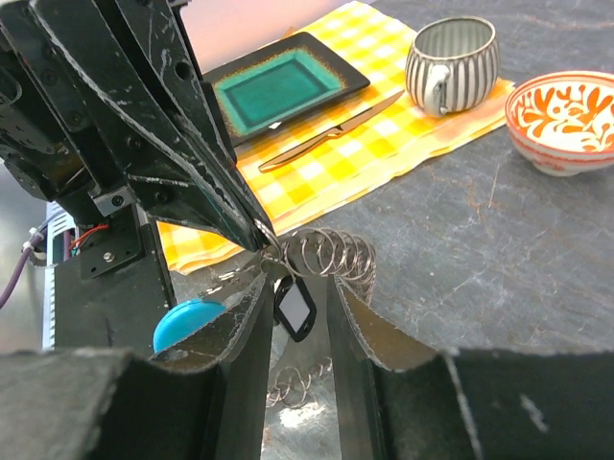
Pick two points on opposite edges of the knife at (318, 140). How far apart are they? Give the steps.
Physical size ≈ 19.7 cm
Edge pixels: (261, 171), (397, 99)
Size in pixels = √((397 - 261)² + (171 - 99)²) = 154 px
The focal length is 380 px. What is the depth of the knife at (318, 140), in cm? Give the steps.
Depth = focal length × physical size / size in pixels = 380 × 19.7 / 154 = 48.6 cm
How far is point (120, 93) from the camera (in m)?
0.15
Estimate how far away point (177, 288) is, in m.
0.37
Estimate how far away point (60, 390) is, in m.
0.03
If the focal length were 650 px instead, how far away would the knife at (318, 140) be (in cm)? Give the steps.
Depth = focal length × physical size / size in pixels = 650 × 19.7 / 154 = 83.1 cm
